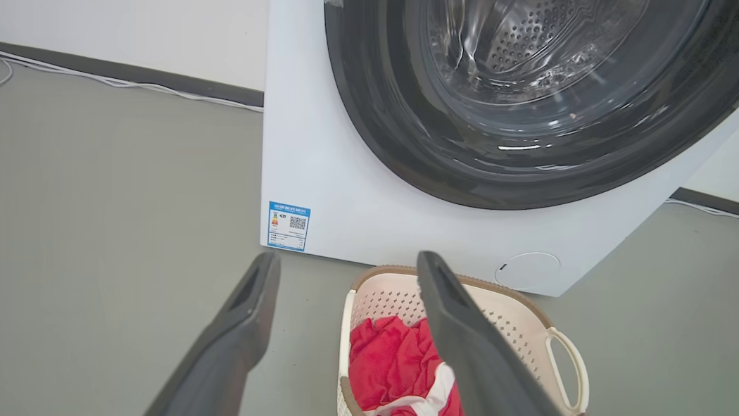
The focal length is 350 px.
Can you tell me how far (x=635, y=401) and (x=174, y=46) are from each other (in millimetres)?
1502

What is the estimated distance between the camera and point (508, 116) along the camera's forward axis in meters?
0.50

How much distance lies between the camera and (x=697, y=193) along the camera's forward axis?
4.154ft

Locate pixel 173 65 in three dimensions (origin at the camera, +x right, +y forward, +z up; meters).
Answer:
(-0.647, 1.127, 0.470)

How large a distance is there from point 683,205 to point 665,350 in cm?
82.5

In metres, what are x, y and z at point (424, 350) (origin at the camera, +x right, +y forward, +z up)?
(0.083, 0.515, -0.218)

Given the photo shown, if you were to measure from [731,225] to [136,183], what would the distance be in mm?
1969

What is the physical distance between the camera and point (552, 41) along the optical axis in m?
0.46

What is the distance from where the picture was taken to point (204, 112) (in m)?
1.08

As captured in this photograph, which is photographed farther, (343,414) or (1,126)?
(1,126)

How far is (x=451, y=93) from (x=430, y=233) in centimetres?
25.2

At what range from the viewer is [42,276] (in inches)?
21.86

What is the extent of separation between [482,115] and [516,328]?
1.086 feet

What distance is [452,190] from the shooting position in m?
0.52

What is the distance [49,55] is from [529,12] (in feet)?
4.74

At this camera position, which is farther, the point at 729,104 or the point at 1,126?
the point at 1,126

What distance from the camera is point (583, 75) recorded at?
1.557 ft

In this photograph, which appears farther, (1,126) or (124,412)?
(1,126)

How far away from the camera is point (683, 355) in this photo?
73.9 centimetres

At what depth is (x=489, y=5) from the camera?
0.43m

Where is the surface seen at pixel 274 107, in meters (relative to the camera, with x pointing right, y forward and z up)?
(-0.132, 0.482, 0.139)
